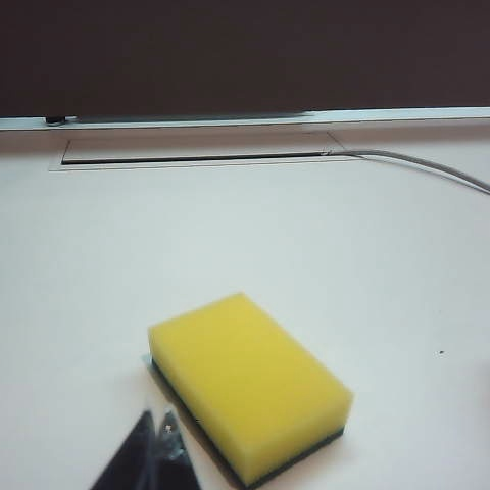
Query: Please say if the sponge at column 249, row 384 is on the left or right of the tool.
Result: Right.
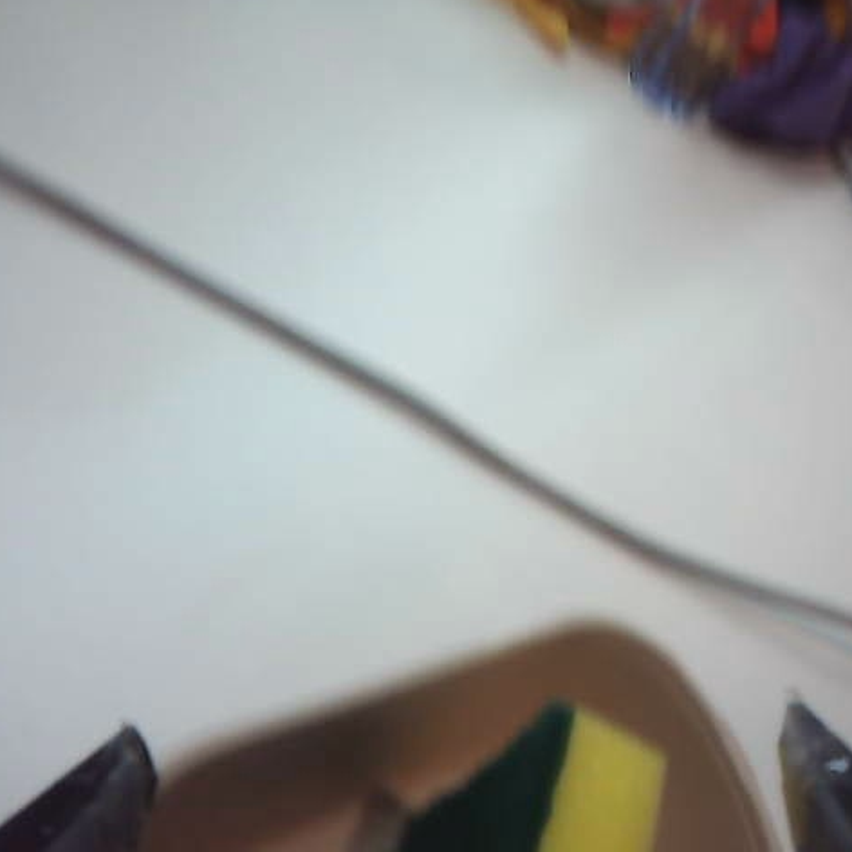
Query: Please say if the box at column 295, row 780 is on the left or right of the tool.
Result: Left.
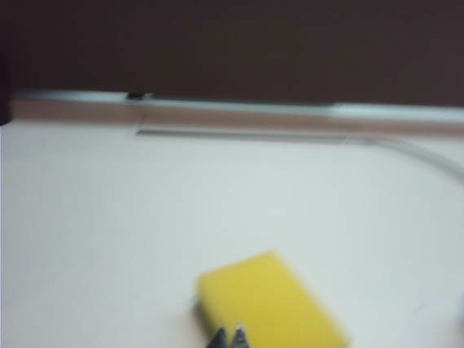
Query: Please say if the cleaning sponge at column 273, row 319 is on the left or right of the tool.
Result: Right.
